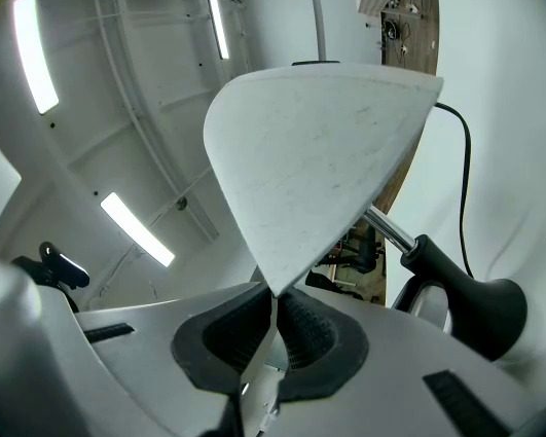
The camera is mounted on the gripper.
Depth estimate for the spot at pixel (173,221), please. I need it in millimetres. Depth: 2646 millimetres.
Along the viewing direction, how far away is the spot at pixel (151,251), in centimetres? Approximately 163.2 centimetres.
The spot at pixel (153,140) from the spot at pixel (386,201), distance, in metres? That's roughly 4.058 metres.
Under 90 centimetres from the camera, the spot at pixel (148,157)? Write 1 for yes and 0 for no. 0
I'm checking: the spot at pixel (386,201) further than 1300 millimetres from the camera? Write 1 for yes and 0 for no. 1
